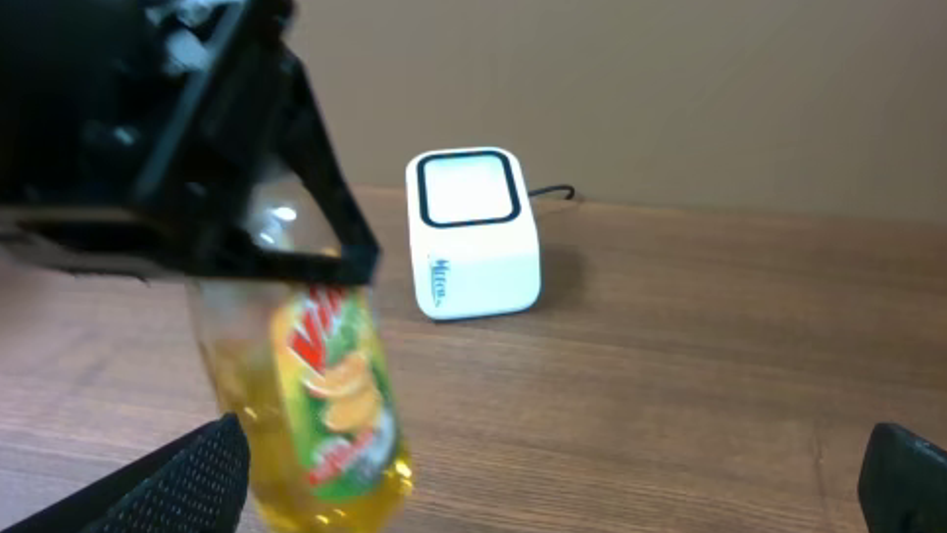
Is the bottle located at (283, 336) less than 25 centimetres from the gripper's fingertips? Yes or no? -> Yes
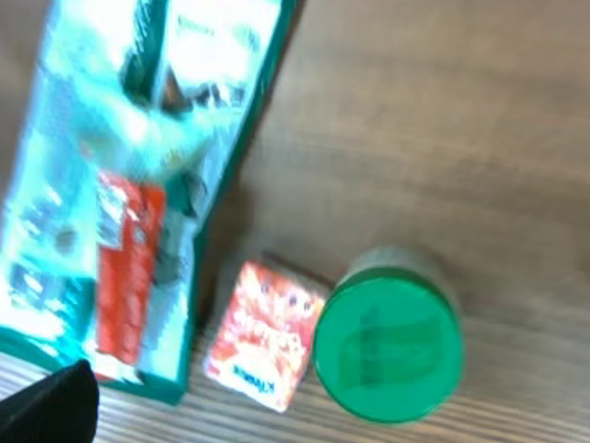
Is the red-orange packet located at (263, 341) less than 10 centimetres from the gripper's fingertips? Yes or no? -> No
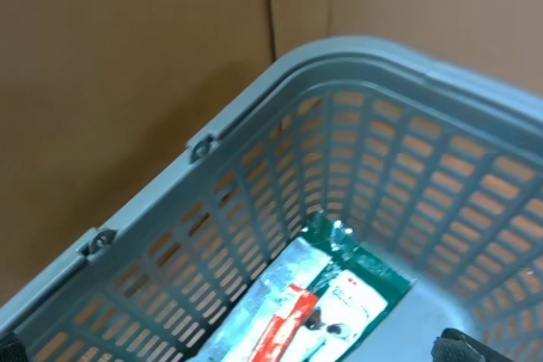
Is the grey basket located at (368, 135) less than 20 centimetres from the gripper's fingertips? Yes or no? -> No
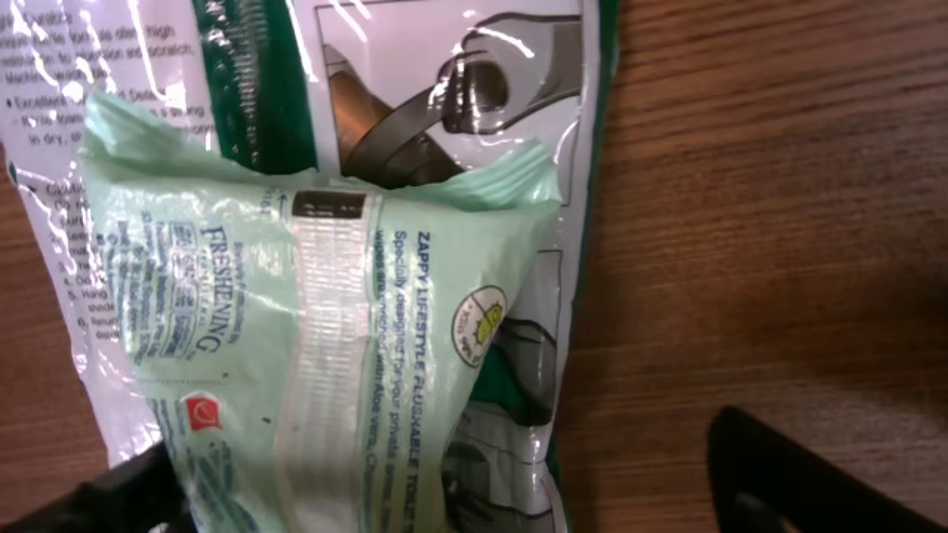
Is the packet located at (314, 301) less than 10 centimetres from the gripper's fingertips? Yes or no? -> Yes
